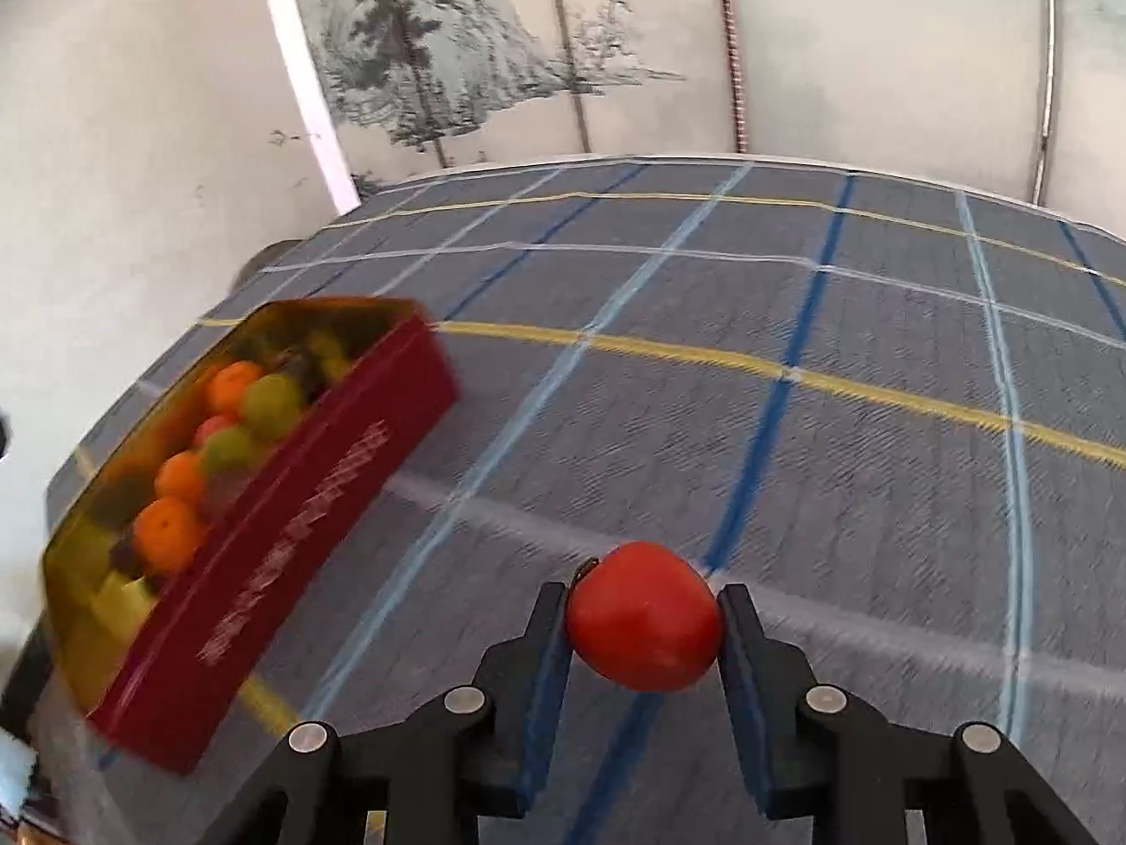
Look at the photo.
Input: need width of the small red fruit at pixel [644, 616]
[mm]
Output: 34 millimetres
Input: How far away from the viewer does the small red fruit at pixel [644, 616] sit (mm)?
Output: 102 millimetres
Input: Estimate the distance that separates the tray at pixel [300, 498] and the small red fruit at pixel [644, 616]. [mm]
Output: 147 millimetres
